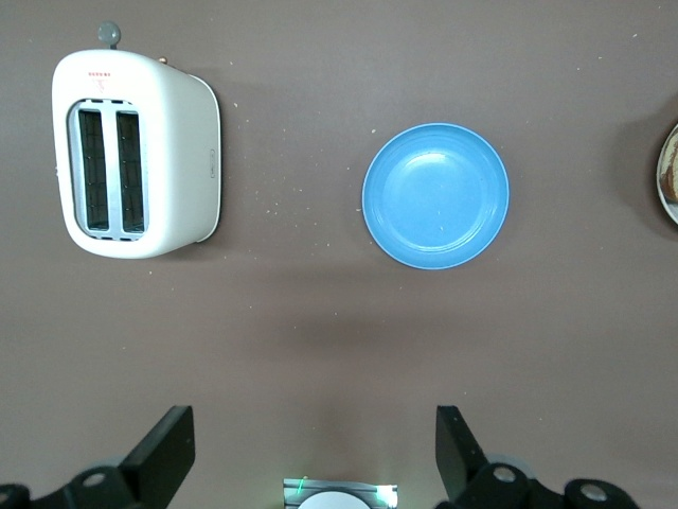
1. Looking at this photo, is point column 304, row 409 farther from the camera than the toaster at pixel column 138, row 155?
yes
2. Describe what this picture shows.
A white two-slot toaster and an empty blue plate sit on a crumb-strewn grey-brown surface, with part of a plate of bread at the right edge and black gripper fingers at the bottom.
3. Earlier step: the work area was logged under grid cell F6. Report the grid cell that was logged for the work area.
Grid cell F6
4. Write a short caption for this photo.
Toaster and plates below a robot gripper
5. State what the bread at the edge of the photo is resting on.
The bread is on a white plate.
